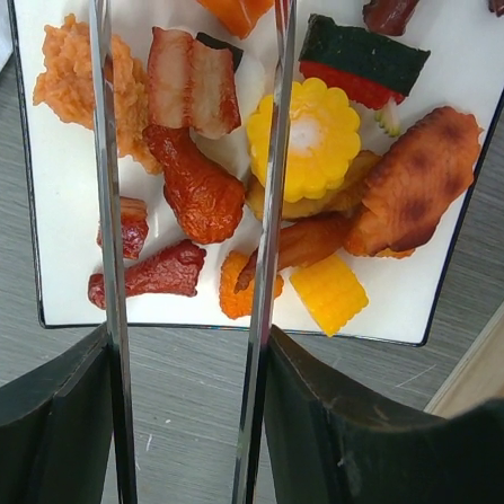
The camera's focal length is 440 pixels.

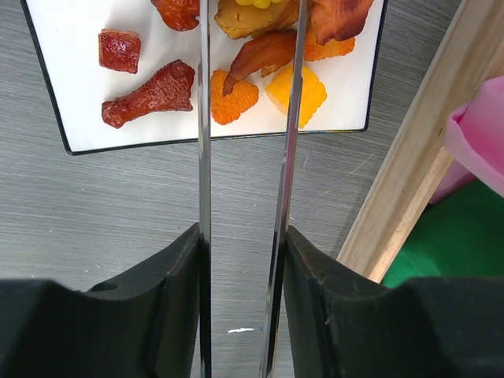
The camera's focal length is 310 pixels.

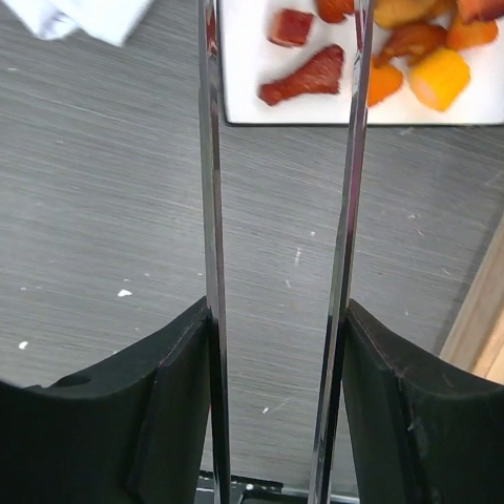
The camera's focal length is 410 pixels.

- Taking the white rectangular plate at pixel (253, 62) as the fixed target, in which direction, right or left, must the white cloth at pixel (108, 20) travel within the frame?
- right
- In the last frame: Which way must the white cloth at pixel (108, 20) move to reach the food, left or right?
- right
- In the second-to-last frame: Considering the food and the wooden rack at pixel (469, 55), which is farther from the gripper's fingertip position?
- the wooden rack
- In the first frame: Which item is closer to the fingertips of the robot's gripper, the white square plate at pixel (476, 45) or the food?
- the food
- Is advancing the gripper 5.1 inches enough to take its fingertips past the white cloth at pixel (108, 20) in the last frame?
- no
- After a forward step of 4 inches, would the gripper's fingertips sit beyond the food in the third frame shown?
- no
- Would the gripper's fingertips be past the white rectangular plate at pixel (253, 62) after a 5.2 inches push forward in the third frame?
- no
